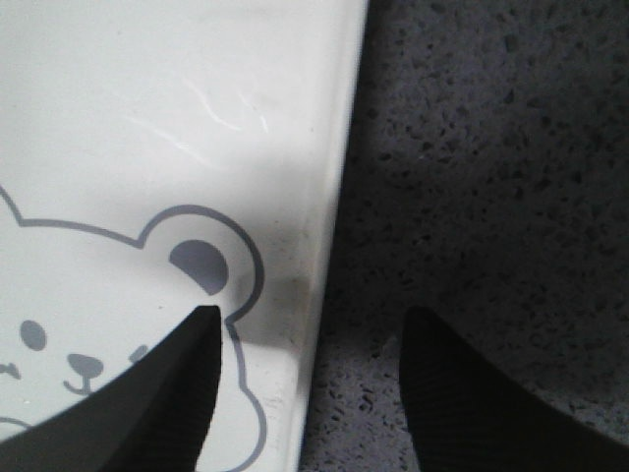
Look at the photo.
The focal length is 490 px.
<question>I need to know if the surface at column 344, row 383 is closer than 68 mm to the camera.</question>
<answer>No</answer>
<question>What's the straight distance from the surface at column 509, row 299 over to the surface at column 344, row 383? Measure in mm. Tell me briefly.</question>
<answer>Approximately 53 mm.</answer>
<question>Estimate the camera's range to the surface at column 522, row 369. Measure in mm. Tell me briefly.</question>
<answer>About 134 mm from the camera.</answer>
